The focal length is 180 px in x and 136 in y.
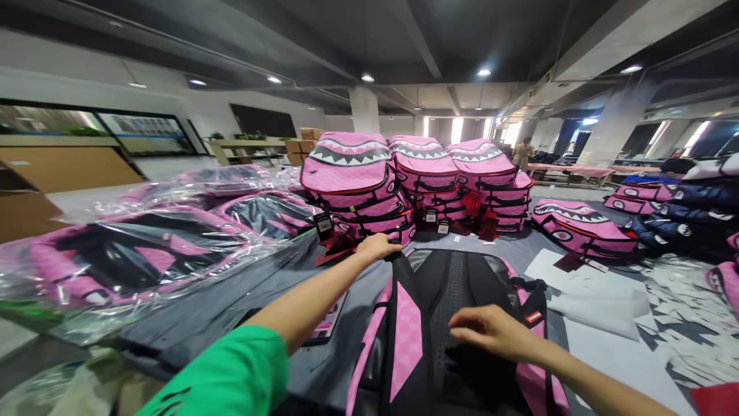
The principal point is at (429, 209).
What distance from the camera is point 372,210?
0.70 metres

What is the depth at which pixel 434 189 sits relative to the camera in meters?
0.85

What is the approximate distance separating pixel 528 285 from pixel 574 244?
52.3 centimetres

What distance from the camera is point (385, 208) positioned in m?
0.71

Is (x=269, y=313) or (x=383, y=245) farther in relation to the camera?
(x=383, y=245)

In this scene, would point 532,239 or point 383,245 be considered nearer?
point 383,245

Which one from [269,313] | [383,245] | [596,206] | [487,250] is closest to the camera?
[269,313]

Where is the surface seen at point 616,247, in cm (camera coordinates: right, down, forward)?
(75.4, 20.4, 73.1)

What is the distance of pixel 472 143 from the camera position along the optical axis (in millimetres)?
1078

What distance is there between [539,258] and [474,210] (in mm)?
395

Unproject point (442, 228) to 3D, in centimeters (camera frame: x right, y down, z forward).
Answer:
(6.6, 13.6, 93.8)

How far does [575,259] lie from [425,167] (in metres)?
0.81

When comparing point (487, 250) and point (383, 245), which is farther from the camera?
point (487, 250)

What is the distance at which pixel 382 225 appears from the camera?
2.368 feet

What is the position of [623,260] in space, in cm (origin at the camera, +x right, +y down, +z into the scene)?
(82.5, 29.0, 77.0)

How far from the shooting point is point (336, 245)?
2.475ft

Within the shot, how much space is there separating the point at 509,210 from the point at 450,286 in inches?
26.17

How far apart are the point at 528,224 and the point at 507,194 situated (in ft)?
1.05

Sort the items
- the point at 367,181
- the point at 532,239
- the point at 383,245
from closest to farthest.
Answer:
the point at 383,245, the point at 367,181, the point at 532,239

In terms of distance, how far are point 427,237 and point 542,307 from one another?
0.57 m

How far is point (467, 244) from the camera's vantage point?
0.83 m

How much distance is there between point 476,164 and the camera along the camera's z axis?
0.95 metres

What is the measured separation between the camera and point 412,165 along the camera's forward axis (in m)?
0.79
